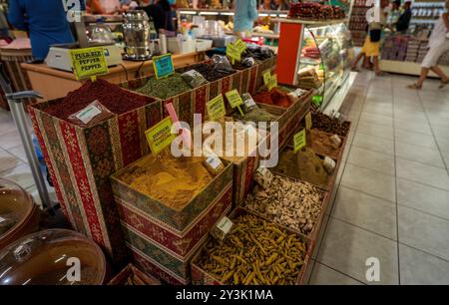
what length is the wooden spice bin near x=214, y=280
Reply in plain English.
Around 453 millimeters, longest side.

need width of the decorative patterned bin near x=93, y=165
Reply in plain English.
roughly 373 millimeters

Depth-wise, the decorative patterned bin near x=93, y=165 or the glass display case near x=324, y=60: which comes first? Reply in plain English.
The decorative patterned bin is nearer.

